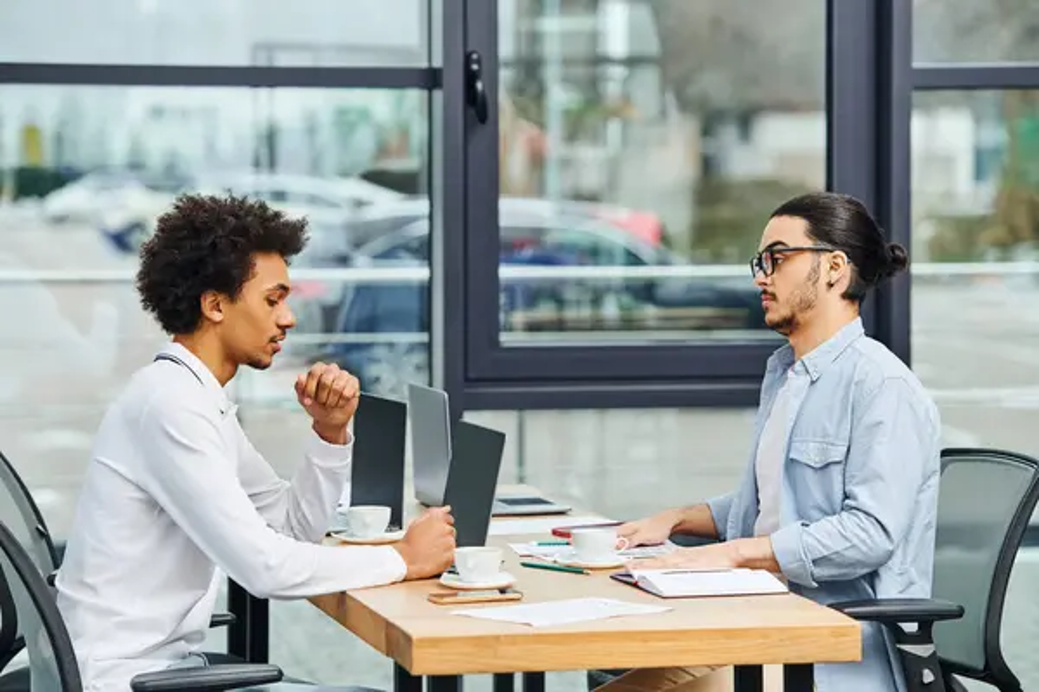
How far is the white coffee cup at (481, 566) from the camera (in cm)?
400.3
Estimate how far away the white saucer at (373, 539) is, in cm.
485.4
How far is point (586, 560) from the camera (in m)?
4.38
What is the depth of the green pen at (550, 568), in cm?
434.6
